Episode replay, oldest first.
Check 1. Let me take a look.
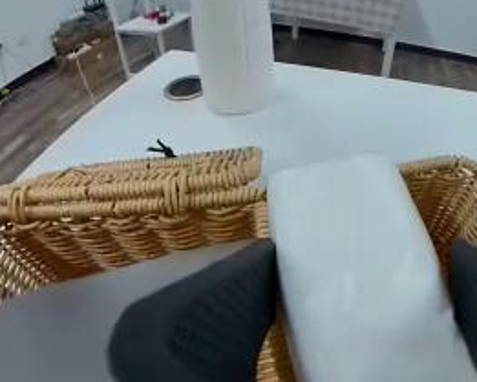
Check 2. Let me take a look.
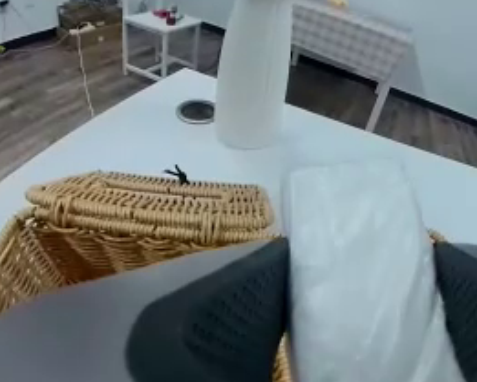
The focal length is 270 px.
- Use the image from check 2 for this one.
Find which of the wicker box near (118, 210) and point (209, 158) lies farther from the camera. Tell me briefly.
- Of the wicker box near (118, 210) and point (209, 158), the one sitting further away is point (209, 158).
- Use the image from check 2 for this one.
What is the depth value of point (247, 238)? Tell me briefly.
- The z-distance from the camera to point (247, 238) is 0.187 m.
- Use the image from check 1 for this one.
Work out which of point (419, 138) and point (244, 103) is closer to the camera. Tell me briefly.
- From the camera's viewpoint, the closer of point (419, 138) and point (244, 103) is point (419, 138).
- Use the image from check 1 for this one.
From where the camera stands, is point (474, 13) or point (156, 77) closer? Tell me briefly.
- Of point (474, 13) and point (156, 77), the lower depth value goes to point (156, 77).
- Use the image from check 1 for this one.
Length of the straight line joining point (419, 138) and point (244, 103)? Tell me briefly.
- The distance of point (419, 138) from point (244, 103) is about 0.211 m.
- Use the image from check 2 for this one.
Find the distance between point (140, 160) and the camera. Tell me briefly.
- In camera coordinates, point (140, 160) has a depth of 0.361 m.
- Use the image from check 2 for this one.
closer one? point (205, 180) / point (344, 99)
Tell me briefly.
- Between point (205, 180) and point (344, 99), the one more in the foreground is point (205, 180).
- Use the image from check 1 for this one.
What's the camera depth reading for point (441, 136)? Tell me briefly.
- The estimated depth of point (441, 136) from the camera is 0.256 m.
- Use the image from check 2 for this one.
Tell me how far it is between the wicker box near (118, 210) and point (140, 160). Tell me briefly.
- Measured point to point, the wicker box near (118, 210) and point (140, 160) are 0.171 m apart.
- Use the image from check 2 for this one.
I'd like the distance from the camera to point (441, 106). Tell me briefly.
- Point (441, 106) sits 1.942 m from the camera.
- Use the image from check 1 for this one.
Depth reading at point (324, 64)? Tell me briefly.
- Measured from the camera, point (324, 64) is 1.847 m away.
